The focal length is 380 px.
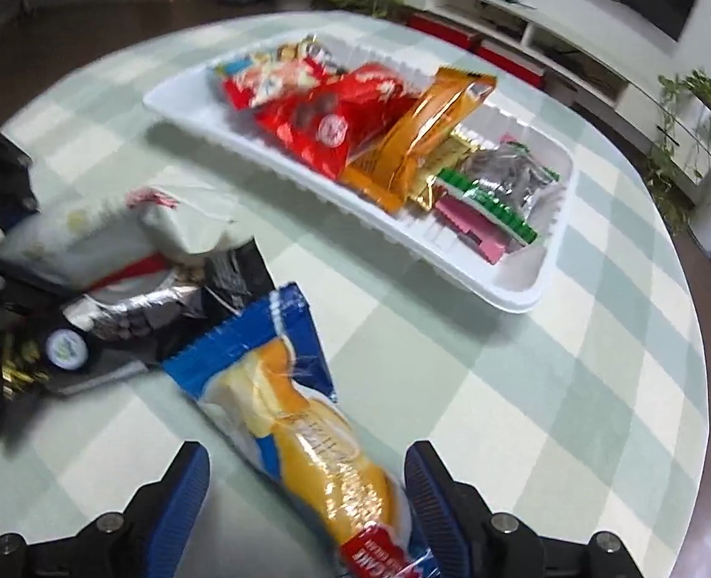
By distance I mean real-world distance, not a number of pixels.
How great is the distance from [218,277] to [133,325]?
0.04 metres

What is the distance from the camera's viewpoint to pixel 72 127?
0.789 feet

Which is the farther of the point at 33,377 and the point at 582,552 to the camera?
the point at 33,377

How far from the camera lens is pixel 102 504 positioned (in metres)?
0.11

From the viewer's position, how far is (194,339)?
142mm

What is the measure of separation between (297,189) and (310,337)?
116 millimetres

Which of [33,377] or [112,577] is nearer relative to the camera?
[112,577]

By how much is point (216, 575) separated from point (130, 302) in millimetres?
110

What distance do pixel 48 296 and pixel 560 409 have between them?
0.799ft

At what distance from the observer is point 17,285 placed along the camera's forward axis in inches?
4.17

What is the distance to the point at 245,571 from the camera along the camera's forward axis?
0.11 metres

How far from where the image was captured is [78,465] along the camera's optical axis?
0.379ft

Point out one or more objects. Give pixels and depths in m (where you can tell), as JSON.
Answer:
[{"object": "blue cake packet", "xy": [304, 460], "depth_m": 0.108}, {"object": "green-and-white checked cloth", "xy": [583, 391], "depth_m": 0.181}, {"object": "white tray", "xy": [509, 286]}]

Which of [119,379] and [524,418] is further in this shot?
[524,418]

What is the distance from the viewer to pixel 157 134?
23.9 centimetres

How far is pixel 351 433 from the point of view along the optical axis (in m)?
0.12

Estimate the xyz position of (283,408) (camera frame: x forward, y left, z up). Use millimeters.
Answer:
(116, 23, -38)

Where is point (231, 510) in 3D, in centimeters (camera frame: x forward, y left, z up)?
(12.2, 4.6, -8.4)
